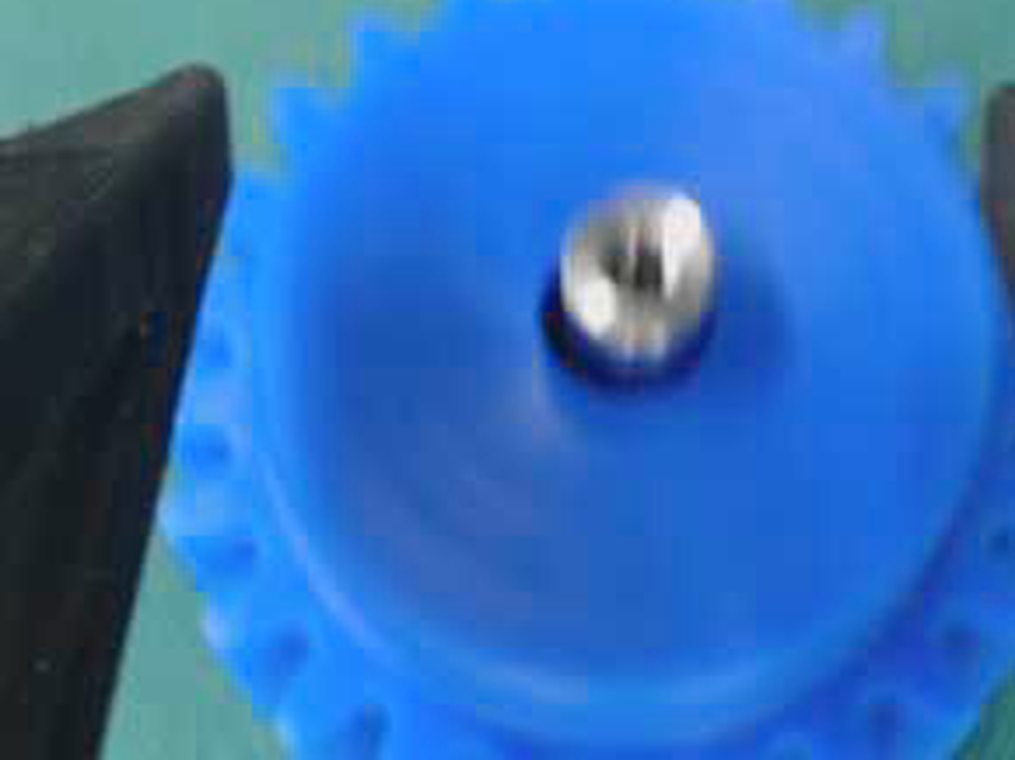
How wide should I open the fingers to get around the shaft at (x=638, y=264), in inches?
Answer:
0.5 inches
Find the distance between the medium gear at (x=610, y=418) and the shaft at (x=638, y=264). Give it in inches.
Answer:
0.5 inches
How far does the medium gear at (x=610, y=418) lie from the point of view of this shot, in inches?
Answer:
6.9 inches
how far away is the shaft at (x=638, y=264) from the camera in this shot
Give it in inches.
Answer:
6.9 inches
